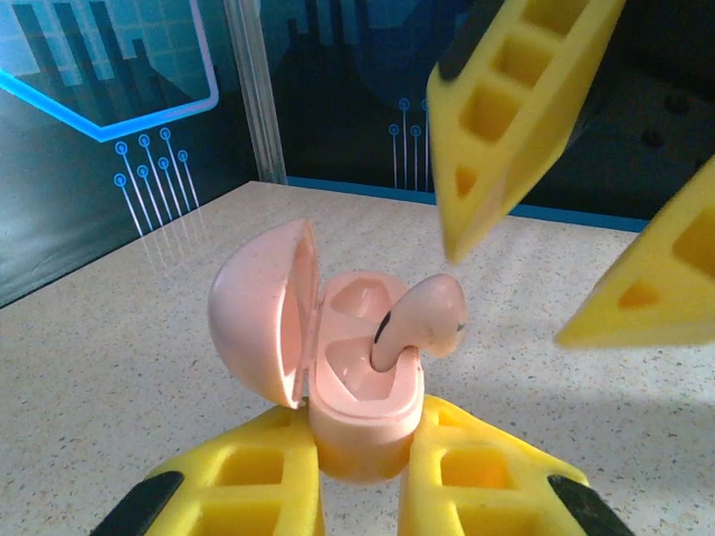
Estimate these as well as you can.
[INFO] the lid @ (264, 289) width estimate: 2.0 centimeters.
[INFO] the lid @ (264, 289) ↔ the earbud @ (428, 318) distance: 2.9 centimeters.
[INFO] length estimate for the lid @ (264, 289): 3.1 centimeters.
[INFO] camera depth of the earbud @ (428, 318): 7.6 centimeters.
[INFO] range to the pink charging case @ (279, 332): 7.1 centimeters.
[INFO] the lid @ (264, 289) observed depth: 7.4 centimeters.
